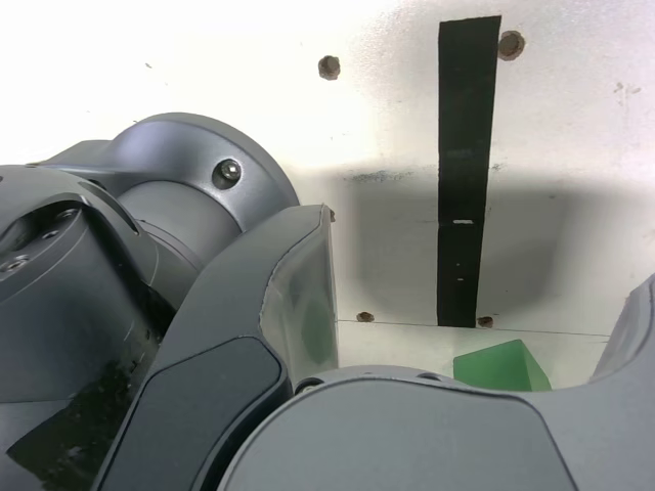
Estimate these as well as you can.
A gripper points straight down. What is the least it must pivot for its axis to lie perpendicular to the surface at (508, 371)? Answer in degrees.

66

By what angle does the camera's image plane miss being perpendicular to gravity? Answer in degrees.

38

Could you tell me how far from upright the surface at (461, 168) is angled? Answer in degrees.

90

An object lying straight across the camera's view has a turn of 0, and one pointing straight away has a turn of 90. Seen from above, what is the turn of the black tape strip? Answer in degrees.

81

